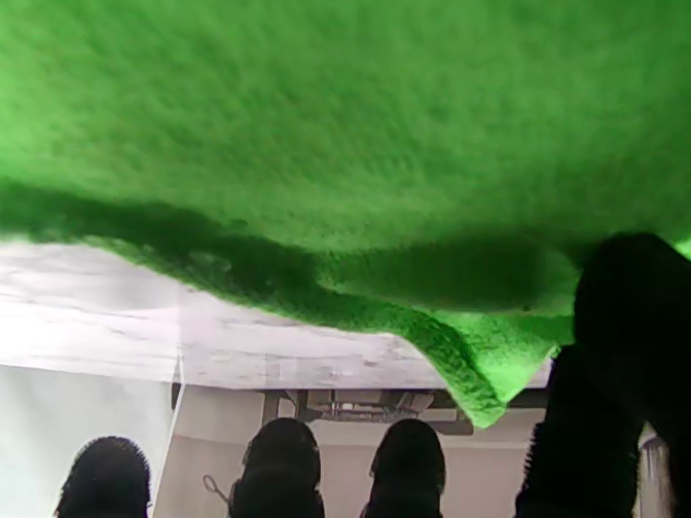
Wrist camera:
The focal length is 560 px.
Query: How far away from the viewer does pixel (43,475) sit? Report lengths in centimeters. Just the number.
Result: 182.0
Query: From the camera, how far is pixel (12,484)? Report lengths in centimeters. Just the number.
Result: 183.7
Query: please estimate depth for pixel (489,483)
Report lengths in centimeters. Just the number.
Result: 49.1
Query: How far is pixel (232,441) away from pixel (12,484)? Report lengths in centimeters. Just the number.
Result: 168.9
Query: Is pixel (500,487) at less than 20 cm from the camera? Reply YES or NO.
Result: NO.
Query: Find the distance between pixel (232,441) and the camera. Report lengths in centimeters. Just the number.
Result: 55.4
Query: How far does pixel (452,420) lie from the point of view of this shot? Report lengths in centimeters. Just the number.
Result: 50.8
